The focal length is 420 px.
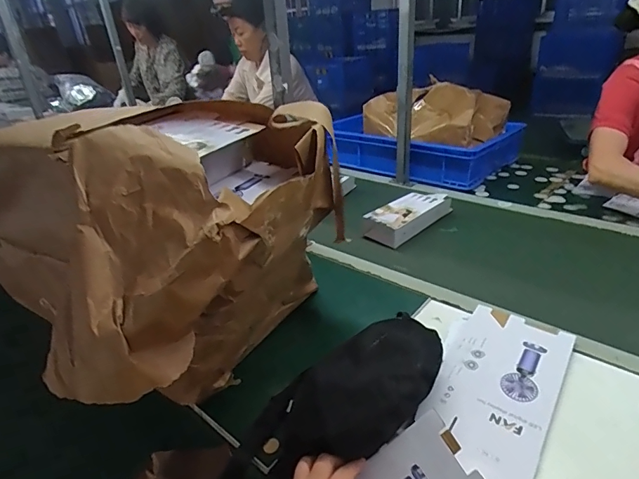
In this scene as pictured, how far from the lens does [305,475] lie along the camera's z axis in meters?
0.466

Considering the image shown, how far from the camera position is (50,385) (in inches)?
17.24

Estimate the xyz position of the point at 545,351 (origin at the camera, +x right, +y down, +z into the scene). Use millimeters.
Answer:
(325, 161, 608)

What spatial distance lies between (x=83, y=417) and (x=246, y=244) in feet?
4.385

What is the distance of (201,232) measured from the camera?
446 mm

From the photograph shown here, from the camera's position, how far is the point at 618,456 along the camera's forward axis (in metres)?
0.478

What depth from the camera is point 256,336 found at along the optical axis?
668mm

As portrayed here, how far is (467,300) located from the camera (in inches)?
28.89

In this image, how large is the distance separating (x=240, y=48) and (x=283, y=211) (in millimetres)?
1333

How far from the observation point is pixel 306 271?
75.6cm

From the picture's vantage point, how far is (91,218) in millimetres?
479

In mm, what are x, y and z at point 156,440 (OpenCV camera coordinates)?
(-558, 690, 1453)

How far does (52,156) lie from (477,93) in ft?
3.449

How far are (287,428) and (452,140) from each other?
2.850ft

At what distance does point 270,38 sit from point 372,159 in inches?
23.16

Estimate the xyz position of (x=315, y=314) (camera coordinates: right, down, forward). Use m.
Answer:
(-0.007, 0.133, 0.755)

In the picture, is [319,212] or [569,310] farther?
[569,310]

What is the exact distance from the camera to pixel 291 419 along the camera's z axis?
21.08 inches

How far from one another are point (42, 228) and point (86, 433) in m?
1.096

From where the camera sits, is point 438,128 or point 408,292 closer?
point 408,292

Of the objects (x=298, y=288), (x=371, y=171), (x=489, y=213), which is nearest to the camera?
(x=298, y=288)

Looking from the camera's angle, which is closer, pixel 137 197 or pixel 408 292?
pixel 137 197

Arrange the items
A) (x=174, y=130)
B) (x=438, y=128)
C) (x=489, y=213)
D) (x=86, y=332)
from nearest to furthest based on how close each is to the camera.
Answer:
(x=86, y=332)
(x=174, y=130)
(x=489, y=213)
(x=438, y=128)
